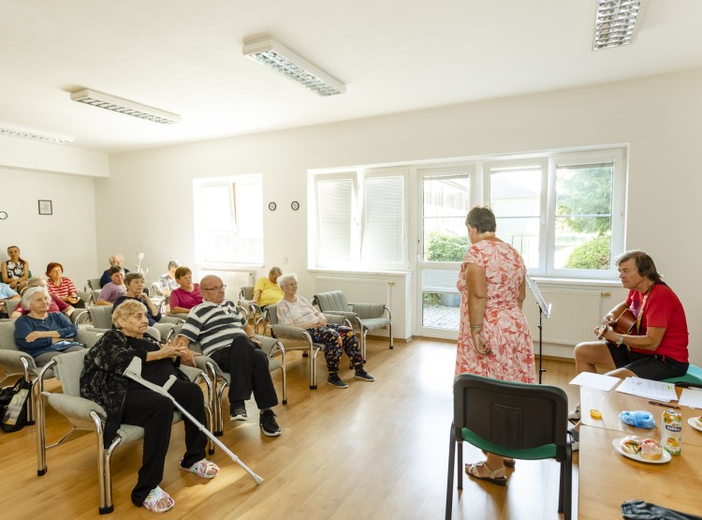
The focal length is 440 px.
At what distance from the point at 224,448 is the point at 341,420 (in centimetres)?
110

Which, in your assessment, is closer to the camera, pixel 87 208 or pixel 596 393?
pixel 596 393

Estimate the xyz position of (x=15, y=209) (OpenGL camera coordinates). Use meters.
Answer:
(-5.69, 0.86, -7.45)

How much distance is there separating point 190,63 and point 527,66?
122 inches

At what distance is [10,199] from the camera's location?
7.39m

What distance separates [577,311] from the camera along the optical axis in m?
4.82

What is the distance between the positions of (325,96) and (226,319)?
2.70m

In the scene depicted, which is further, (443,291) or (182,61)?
(443,291)

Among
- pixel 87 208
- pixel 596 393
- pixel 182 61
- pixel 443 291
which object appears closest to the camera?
pixel 596 393

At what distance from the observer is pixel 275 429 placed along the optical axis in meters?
3.21

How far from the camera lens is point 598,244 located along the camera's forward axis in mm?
4957

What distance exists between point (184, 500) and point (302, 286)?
4.25 meters

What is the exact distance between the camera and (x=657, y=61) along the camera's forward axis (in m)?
3.98

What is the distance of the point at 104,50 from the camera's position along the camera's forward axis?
12.0 feet

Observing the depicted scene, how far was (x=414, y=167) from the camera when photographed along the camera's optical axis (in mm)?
5902

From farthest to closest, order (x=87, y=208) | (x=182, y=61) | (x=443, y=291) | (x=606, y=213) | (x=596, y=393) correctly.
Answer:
(x=87, y=208) → (x=443, y=291) → (x=606, y=213) → (x=182, y=61) → (x=596, y=393)

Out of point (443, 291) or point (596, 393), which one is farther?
point (443, 291)

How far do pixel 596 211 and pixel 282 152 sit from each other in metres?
4.26

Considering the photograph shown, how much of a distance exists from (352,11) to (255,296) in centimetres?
367

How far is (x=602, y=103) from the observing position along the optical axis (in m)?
4.59

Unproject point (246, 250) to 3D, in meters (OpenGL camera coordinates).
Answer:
(-1.76, 0.16, -7.42)

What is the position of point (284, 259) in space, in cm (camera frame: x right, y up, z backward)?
(-102, 1, -670)

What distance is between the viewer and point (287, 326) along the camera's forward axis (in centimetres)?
438
